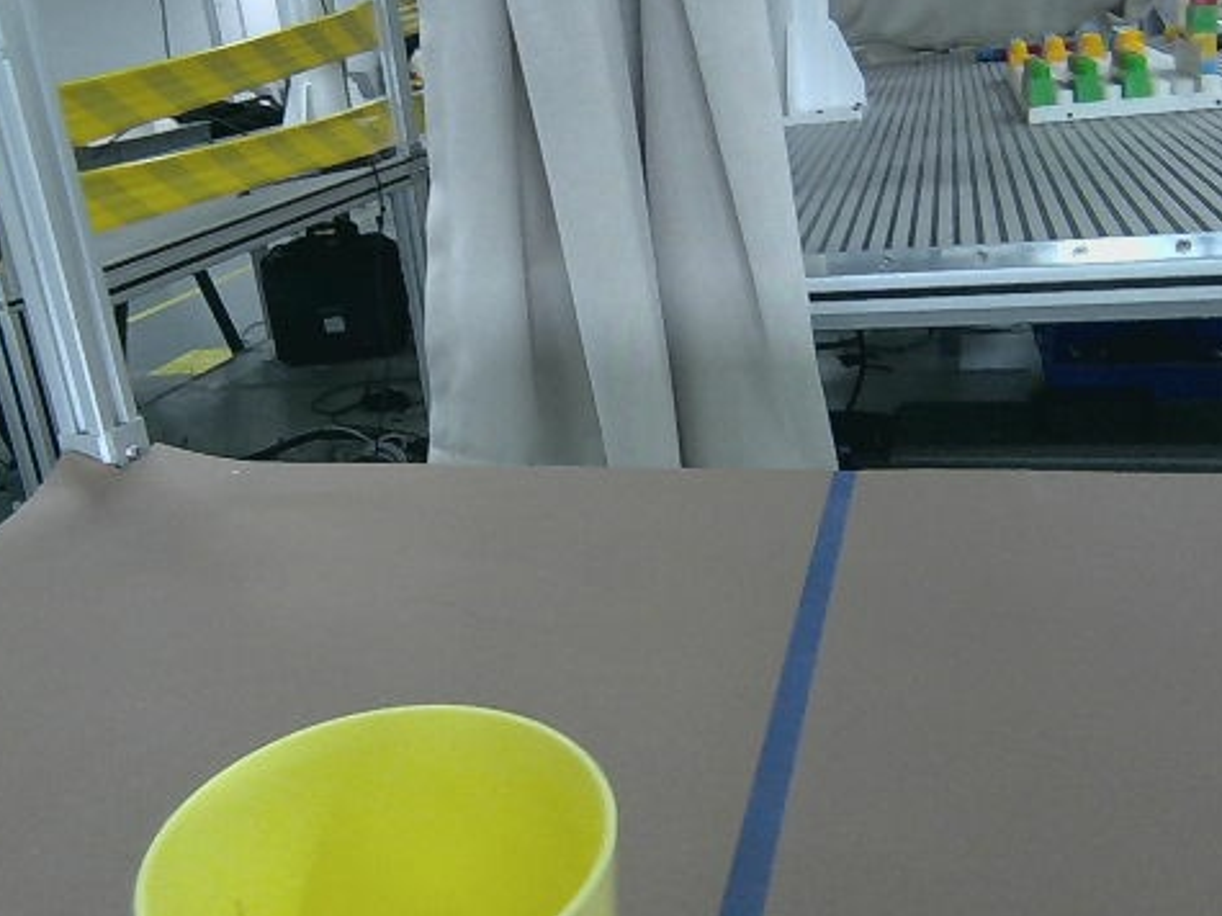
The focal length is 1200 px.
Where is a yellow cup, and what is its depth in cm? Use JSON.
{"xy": [402, 863], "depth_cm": 23.2}
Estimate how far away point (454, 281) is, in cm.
112.8
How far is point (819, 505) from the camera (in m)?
0.507
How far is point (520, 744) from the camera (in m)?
0.220
